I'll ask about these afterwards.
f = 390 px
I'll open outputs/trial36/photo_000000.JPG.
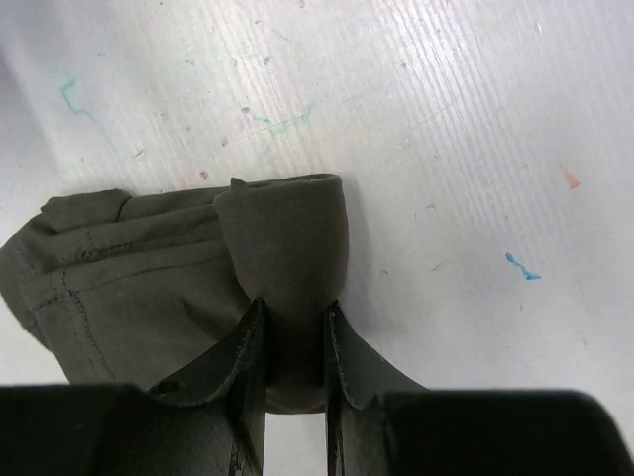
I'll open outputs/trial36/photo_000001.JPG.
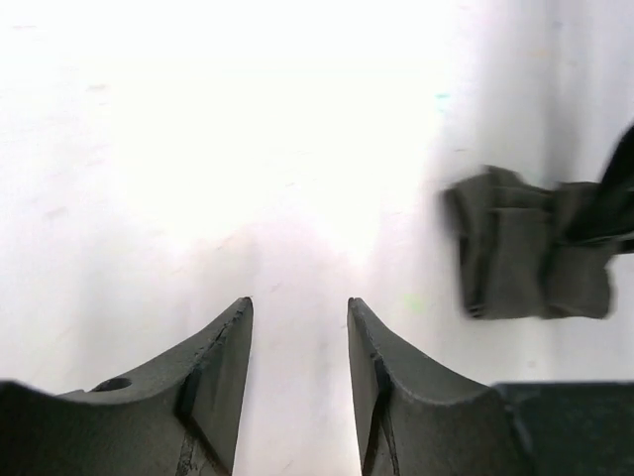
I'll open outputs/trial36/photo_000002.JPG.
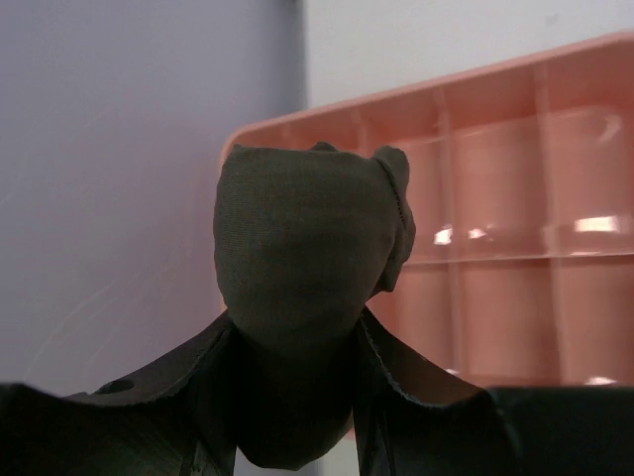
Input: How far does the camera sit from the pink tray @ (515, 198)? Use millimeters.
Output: 288
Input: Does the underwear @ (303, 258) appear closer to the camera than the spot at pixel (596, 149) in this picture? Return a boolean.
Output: True
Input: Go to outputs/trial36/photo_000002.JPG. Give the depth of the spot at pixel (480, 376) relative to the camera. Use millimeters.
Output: 291
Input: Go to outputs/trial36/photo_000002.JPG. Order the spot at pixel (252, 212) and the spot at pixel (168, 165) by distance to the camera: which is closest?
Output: spot at pixel (252, 212)
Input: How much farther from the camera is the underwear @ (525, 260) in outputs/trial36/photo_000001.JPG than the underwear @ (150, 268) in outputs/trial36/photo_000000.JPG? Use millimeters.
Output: 110
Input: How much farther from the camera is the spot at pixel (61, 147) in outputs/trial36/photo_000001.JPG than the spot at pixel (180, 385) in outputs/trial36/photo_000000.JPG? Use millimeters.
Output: 145
